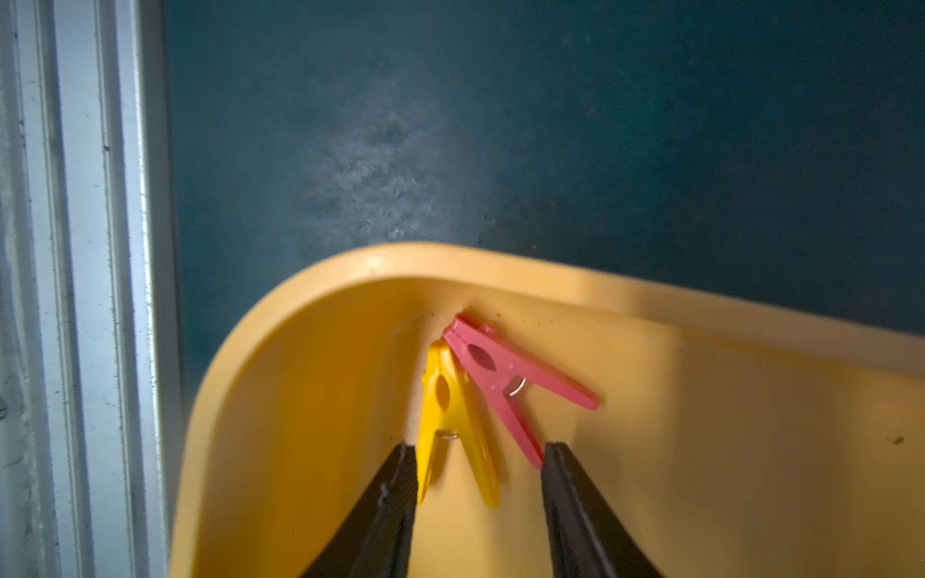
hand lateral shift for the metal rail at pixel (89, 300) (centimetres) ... 17.6 left
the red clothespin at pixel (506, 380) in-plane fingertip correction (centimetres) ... 1.1 right, then 0.3 up
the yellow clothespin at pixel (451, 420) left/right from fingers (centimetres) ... 1.0 left
